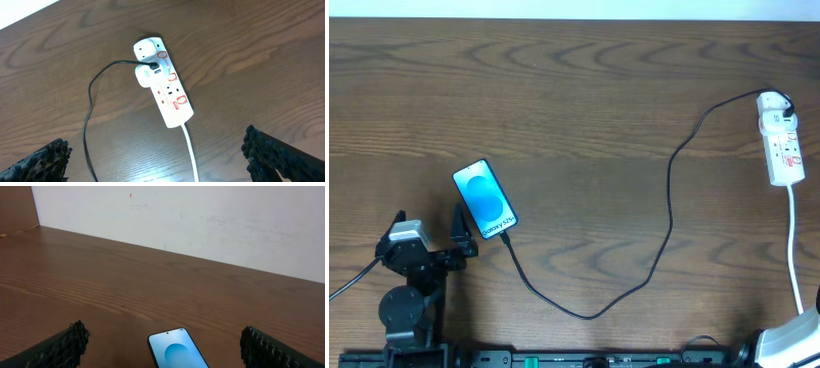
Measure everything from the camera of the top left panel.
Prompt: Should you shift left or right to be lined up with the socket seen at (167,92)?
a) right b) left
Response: a

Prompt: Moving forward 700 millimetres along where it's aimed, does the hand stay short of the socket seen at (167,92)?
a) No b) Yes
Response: a

